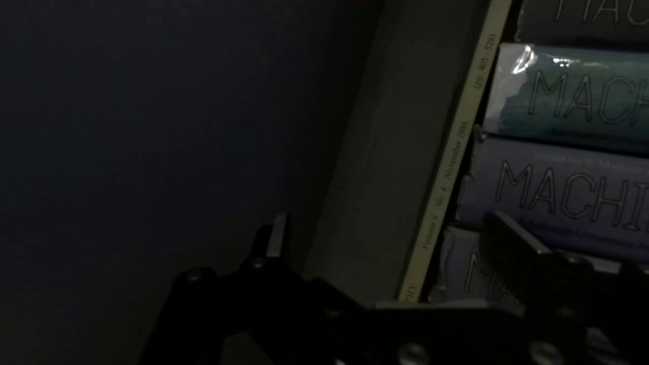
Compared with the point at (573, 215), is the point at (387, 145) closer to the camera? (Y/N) N.
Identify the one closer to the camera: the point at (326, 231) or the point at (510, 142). The point at (510, 142).
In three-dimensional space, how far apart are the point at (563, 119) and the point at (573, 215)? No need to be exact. 4 centimeters.
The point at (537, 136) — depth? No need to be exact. 15 centimeters.
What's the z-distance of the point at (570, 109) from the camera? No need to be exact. 14 centimeters.
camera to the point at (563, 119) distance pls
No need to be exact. 15 centimeters.
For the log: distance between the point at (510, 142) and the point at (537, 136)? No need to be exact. 1 centimeter.
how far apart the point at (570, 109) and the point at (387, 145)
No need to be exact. 19 centimeters.
